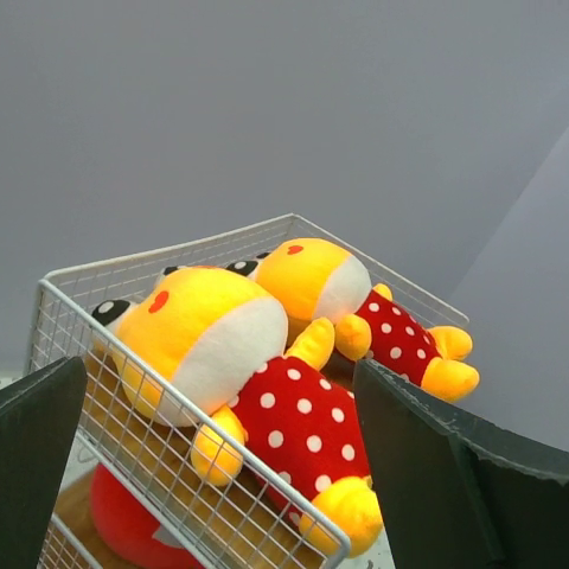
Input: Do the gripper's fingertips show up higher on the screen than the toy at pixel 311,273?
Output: No.
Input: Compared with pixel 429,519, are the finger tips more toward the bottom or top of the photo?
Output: Top.
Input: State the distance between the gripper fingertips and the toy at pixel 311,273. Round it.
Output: About 0.21 meters.
